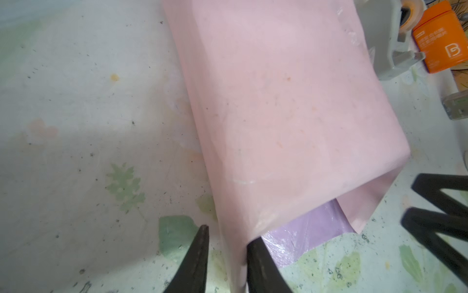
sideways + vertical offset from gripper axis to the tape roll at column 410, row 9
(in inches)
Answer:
It's 10.2 inches to the right and 5.4 inches up in the gripper's frame.
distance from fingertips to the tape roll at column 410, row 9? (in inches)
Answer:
My estimate: 14.4 inches.
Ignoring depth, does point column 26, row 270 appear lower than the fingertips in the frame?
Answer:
Yes.
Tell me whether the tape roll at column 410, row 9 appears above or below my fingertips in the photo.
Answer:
The tape roll at column 410, row 9 appears above the fingertips in the photo.
